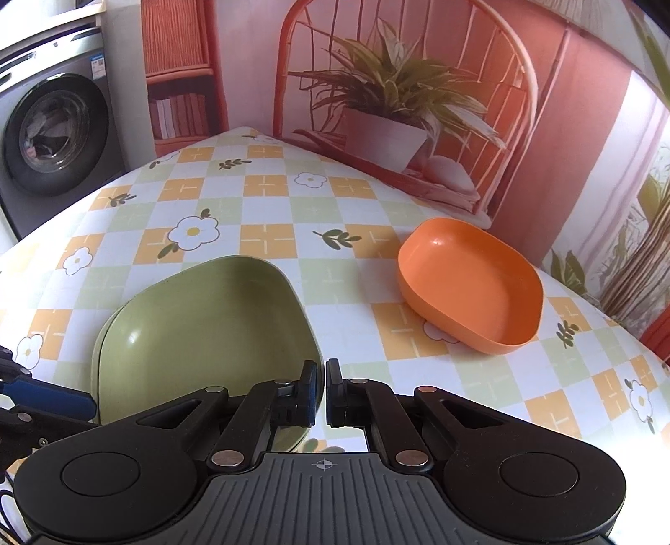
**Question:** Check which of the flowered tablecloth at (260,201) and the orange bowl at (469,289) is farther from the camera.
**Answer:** The flowered tablecloth

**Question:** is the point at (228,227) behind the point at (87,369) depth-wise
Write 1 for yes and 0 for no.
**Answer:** 1

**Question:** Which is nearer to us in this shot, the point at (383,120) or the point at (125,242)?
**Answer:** The point at (125,242)

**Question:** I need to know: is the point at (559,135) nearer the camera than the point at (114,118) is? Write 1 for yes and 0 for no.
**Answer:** 1

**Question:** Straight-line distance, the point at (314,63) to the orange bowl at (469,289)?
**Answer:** 40.8cm

